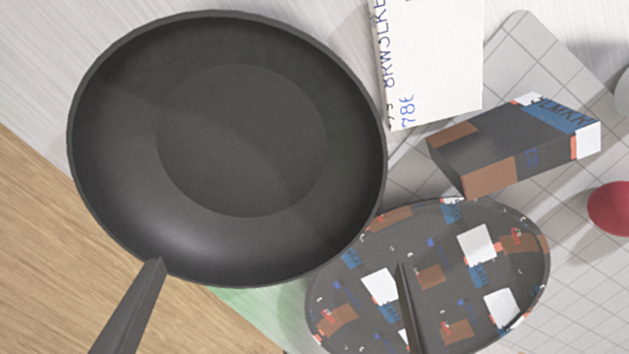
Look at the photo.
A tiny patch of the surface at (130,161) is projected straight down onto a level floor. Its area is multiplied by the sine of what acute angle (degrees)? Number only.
52
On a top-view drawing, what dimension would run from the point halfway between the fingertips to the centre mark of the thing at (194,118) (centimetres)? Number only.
2.4
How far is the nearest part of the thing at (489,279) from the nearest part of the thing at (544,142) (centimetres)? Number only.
2.3
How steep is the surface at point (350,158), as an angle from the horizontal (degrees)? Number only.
38
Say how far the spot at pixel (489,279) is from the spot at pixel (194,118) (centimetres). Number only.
27.1
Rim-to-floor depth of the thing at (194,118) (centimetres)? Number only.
3.9
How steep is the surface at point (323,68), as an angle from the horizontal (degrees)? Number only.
49
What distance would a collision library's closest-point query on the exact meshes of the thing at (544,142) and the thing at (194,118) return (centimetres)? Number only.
3.5
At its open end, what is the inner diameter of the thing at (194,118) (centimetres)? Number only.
16.0
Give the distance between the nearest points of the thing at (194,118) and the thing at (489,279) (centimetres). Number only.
1.3
